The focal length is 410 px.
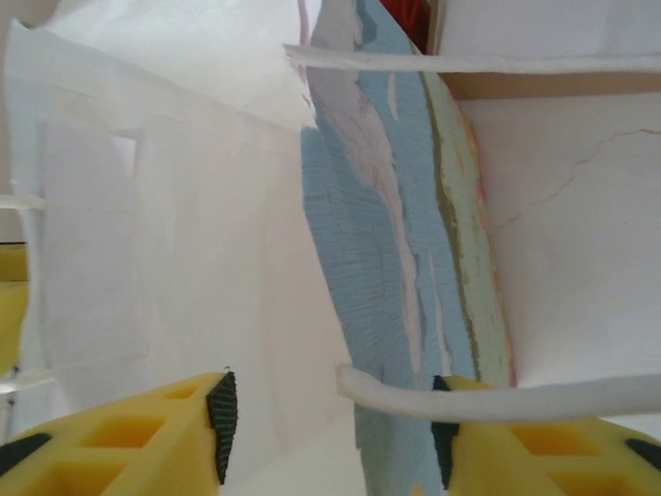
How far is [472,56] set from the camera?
0.864 ft

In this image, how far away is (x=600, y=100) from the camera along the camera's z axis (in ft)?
0.906

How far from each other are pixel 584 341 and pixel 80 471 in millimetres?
310

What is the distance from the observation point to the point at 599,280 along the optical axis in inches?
10.87

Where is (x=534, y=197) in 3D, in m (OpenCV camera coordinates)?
(0.152, -0.037, 0.297)

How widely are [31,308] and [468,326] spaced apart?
185mm

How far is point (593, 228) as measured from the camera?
27.8 centimetres

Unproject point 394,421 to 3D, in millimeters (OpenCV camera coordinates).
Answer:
(15, 39, 91)

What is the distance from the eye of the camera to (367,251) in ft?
0.310

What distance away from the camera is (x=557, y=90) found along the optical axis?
278 mm

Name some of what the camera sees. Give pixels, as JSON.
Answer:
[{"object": "white cord handle", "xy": [496, 398]}]

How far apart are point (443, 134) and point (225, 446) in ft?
0.567

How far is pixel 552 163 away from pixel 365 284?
262 mm

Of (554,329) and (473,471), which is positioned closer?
(473,471)

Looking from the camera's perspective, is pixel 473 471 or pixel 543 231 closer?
pixel 473 471

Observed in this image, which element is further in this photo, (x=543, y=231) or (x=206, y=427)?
(x=543, y=231)

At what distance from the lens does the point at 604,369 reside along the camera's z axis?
0.275 m

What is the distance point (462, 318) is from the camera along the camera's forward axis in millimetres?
182
